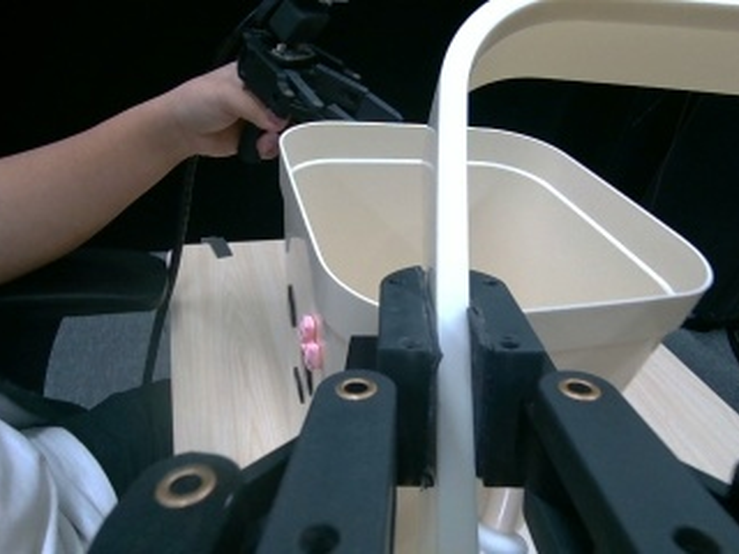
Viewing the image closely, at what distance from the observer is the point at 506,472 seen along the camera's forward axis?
8.2cm

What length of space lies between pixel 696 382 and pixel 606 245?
466mm

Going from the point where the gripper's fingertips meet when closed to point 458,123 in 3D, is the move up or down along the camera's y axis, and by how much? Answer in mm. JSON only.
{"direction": "up", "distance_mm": 42}

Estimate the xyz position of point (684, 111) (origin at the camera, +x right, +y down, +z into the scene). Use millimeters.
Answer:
(1018, -533, 1558)

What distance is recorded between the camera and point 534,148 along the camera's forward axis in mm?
306

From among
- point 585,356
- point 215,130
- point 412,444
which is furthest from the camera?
point 215,130

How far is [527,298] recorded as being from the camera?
0.318 m

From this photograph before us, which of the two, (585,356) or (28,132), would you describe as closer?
(585,356)

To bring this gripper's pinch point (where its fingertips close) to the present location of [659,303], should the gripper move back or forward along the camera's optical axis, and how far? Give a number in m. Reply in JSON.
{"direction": "forward", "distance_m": 0.068}

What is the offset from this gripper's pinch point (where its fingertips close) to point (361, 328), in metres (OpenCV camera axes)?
(-0.017, 0.011, 0.055)

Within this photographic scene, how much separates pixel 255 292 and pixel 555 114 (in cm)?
140.7

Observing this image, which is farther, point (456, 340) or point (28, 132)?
point (28, 132)

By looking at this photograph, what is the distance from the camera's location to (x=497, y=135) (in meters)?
0.312

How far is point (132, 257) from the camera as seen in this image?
0.554 meters

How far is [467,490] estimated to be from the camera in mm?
82

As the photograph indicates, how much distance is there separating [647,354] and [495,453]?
162mm

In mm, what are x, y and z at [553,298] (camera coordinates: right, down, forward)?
(110, 13, 296)

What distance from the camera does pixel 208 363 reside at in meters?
0.530

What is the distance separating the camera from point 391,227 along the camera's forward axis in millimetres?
321

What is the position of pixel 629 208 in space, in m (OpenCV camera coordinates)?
(0.131, -0.034, 0.245)

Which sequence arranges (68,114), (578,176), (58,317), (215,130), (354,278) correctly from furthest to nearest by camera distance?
(68,114) > (58,317) > (215,130) > (354,278) > (578,176)

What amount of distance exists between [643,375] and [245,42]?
1.851 ft

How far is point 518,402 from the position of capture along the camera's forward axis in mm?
79

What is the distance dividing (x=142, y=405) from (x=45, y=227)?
20.9cm

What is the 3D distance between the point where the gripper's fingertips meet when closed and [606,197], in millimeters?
191

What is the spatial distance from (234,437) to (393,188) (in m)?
0.284

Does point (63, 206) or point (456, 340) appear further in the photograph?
point (63, 206)
